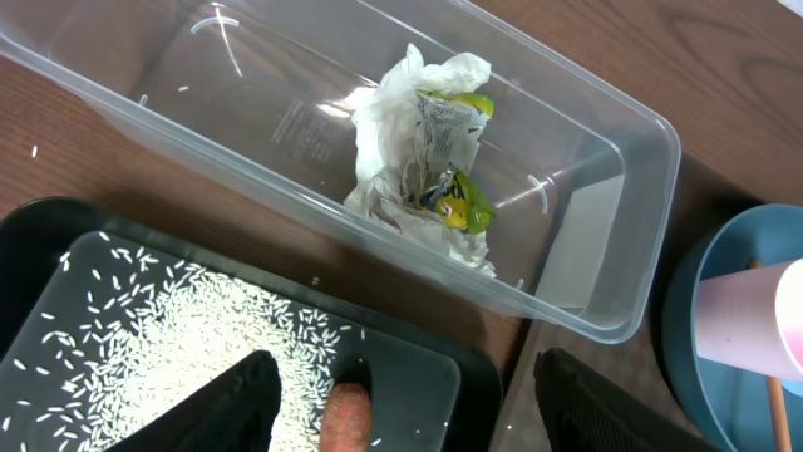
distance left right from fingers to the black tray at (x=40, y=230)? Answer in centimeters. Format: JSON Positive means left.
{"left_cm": 18.9}
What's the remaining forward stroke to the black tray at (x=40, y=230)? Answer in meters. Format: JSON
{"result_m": 0.117}
